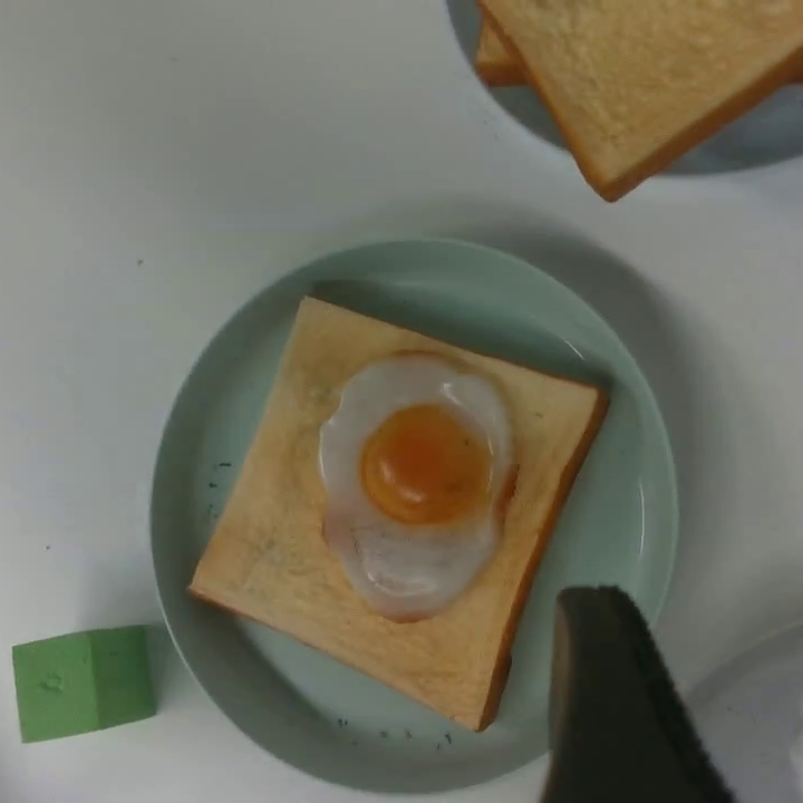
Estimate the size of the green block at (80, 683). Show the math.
Actual span ~ 4.7 cm
Edge pixels: (17, 693), (149, 673)
Apparent span = sqrt((149 - 17)**2 + (693 - 673)**2) = 134 px
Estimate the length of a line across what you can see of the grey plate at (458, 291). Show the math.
Actual span ~ 18.5 cm
Edge pixels: (233, 721), (580, 300)
Apparent span = sqrt((580 - 233)**2 + (721 - 300)**2) = 546 px
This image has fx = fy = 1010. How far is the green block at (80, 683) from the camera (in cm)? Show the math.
Depth = focal length * actual span / apparent span = 1010 * 4.7 / 134 = 35.4 cm
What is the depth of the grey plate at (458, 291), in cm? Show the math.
Depth = focal length * actual span / apparent span = 1010 * 18.5 / 546 = 34.2 cm
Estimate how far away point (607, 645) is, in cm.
9.9
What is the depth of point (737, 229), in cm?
32.7
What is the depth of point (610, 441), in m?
0.328
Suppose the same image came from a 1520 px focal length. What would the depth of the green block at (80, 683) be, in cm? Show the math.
Depth = focal length * actual span / apparent span = 1520 * 4.7 / 134 = 53.3 cm
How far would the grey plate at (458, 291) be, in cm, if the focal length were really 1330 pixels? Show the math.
Depth = focal length * actual span / apparent span = 1330 * 18.5 / 546 = 45.1 cm
